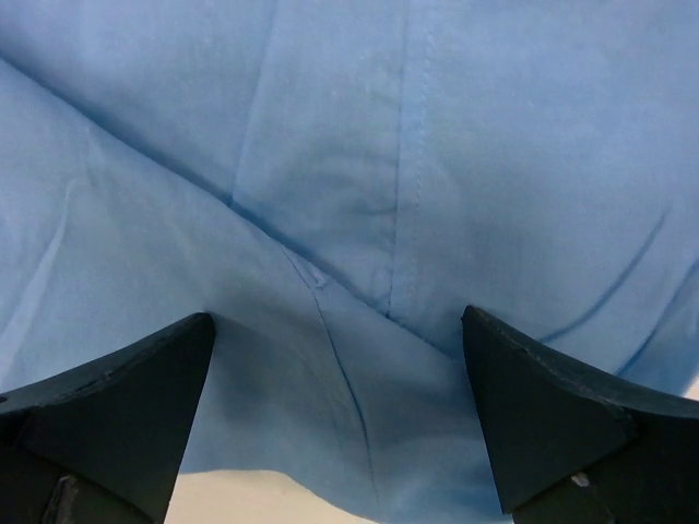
- How far from the camera would you say point (641, 142) is?
- Roughly 0.122 meters
- How far do you reckon point (643, 23) is from point (109, 69)?
- Roughly 0.155 meters
- Let me know the depth of point (494, 200).
- Roughly 0.128 meters
- What's the distance from my viewpoint to point (109, 69)?
- Roughly 0.131 meters
- As seen in the photo, which lies farther from the camera: point (298, 466) or point (643, 23)?
- Point (298, 466)
- Find the real distance, not the image one, between point (494, 200) and point (44, 304).
- Roughly 0.152 meters
- Could you estimate how far point (44, 304) is from the camera?
- Roughly 0.145 meters
- Camera distance of point (24, 163)?
- Roughly 0.135 meters
